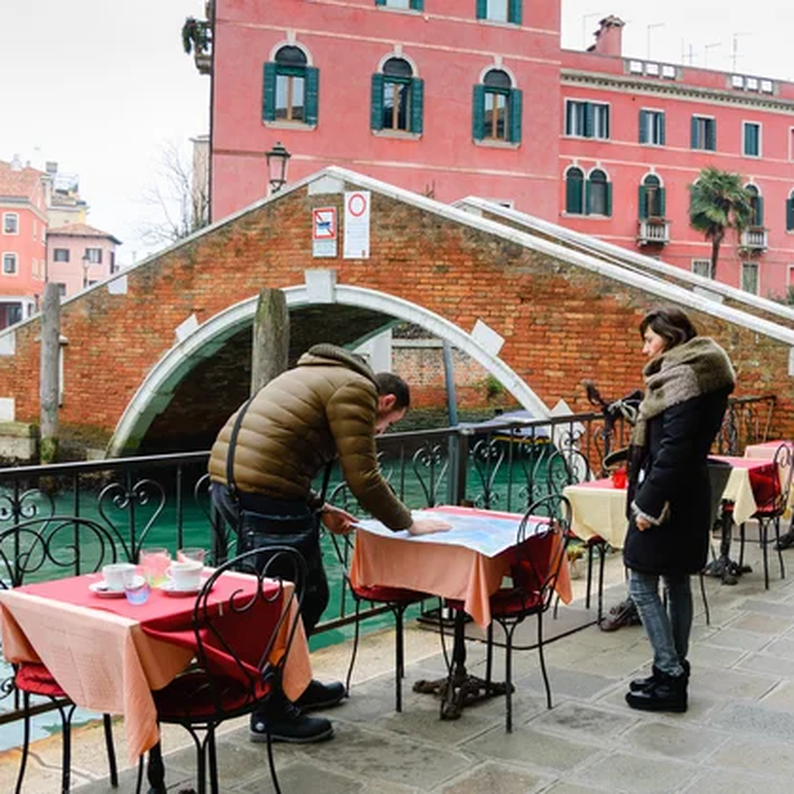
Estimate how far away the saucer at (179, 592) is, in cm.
288.1
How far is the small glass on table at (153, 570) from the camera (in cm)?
295.1
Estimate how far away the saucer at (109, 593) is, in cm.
285.2
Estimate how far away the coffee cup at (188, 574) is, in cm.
289.1
